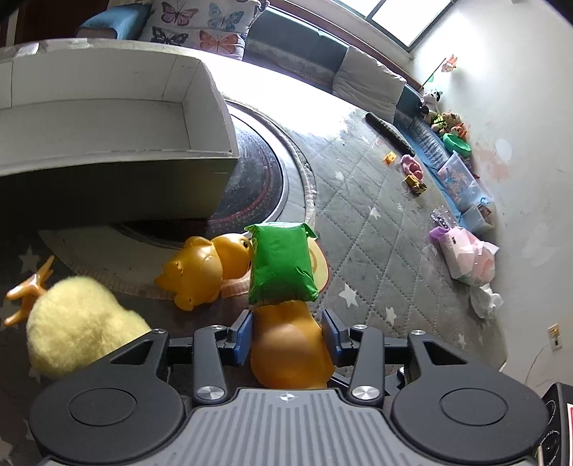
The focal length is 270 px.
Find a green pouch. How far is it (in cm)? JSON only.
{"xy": [283, 265], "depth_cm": 16.3}
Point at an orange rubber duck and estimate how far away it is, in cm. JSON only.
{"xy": [288, 344], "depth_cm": 13.4}
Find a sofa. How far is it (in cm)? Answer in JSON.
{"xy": [322, 68], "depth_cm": 156.3}
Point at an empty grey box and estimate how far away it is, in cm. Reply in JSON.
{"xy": [118, 143], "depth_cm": 20.3}
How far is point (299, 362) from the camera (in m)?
0.13
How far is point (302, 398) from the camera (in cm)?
6.1
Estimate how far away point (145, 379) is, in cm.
6.1
